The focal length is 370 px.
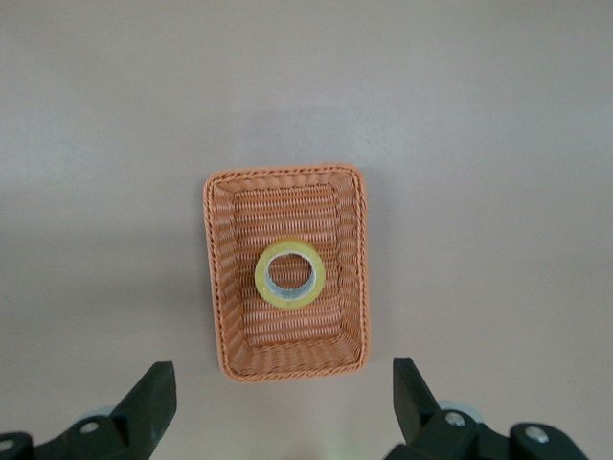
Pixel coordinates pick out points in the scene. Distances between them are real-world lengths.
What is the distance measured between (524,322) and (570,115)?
367 mm

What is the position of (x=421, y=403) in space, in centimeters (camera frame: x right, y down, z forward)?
(3.5, 5.4, 11.4)

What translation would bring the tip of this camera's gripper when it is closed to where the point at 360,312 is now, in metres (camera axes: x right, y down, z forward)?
(0.095, 0.072, 0.437)

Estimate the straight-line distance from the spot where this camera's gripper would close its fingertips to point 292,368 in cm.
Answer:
48.1

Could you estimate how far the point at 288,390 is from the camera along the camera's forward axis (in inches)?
26.05

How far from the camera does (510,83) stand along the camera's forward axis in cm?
60.5

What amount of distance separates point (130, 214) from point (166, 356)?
0.829 ft

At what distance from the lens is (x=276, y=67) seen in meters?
0.58

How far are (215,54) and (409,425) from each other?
0.59 metres

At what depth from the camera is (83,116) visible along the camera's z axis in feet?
1.91

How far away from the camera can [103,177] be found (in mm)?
598

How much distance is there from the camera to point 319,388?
0.67 metres

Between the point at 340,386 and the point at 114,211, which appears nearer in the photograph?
the point at 114,211

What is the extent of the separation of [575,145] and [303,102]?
0.47 m

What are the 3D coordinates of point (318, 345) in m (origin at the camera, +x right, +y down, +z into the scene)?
(0.017, 0.200, 0.652)

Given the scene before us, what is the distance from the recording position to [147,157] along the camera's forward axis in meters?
0.60

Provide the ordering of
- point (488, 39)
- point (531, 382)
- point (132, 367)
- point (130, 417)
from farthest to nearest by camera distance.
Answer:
point (531, 382)
point (132, 367)
point (488, 39)
point (130, 417)

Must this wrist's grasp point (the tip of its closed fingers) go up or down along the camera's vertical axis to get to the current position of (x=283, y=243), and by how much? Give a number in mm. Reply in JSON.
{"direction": "up", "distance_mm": 40}

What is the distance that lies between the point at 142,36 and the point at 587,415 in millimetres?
1032

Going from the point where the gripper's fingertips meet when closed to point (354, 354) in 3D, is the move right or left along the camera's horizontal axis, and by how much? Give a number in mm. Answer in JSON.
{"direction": "right", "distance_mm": 88}

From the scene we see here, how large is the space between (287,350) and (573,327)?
1.717ft

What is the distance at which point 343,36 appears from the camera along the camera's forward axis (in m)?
0.58

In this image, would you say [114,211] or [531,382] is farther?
[531,382]

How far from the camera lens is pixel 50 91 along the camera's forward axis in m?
0.57

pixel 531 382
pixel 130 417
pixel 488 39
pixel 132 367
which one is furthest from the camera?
pixel 531 382

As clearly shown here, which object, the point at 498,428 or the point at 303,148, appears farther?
the point at 498,428

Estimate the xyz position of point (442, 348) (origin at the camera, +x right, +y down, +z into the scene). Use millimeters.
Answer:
(241, 211, 667)
